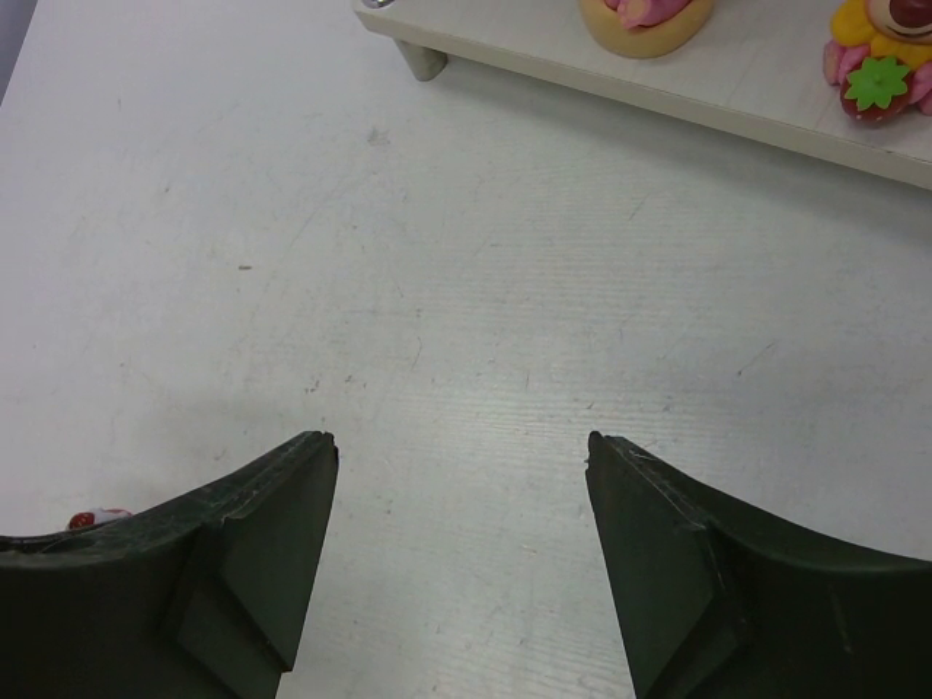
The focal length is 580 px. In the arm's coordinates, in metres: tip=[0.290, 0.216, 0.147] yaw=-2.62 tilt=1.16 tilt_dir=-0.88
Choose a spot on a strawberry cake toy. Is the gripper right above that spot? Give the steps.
Strawberry cake toy: pixel (629, 28)
Where the gripper would land: (568, 458)
Error right in the picture ≈ 0.051 m
Error up in the picture ≈ 0.168 m
Picture right, in the arm's axes = (cos(yaw), sin(yaw)) = (cos(-2.62), sin(-2.62)) = (-0.867, -0.498)
Picture up, in the arm's axes = (-sin(yaw), cos(yaw)) = (0.498, -0.867)
Move = error right × picture right + error up × picture up = 0.051 × (-0.867, -0.498) + 0.168 × (0.498, -0.867) = (0.039, -0.171) m
New position = tip + move = (0.290, 0.216) + (0.039, -0.171) = (0.329, 0.045) m
Length of the move = √(0.039² + (-0.171)²) = 0.175 m
Lined up (within 0.02 m)? 0.175 ≥ 0.02, so no
